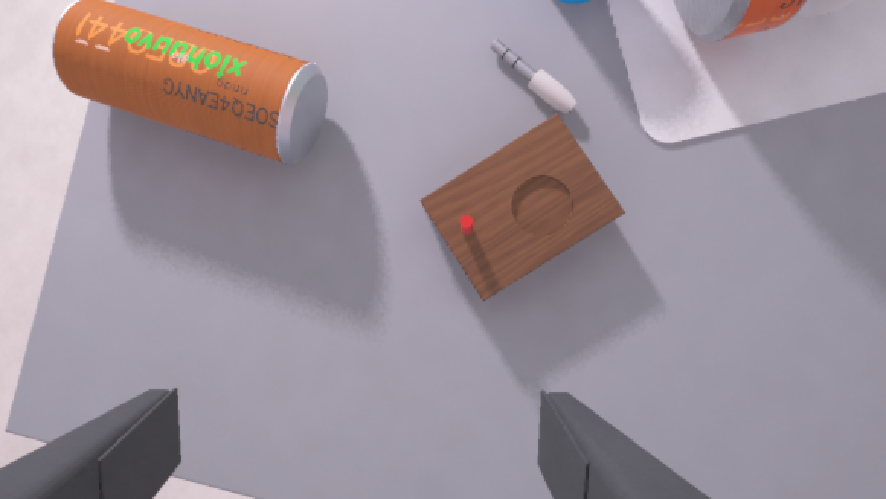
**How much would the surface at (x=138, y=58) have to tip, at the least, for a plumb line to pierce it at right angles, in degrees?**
8

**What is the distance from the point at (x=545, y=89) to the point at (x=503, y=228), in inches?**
3.1

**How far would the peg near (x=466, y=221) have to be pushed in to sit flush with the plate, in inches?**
1.0

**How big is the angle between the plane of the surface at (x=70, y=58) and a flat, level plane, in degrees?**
30

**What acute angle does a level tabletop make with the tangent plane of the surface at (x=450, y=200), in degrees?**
0

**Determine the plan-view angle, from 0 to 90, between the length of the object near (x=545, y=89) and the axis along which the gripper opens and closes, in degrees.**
42

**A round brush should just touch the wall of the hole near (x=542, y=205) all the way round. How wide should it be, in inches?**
1.2

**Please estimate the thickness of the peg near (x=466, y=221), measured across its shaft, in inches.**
0.2

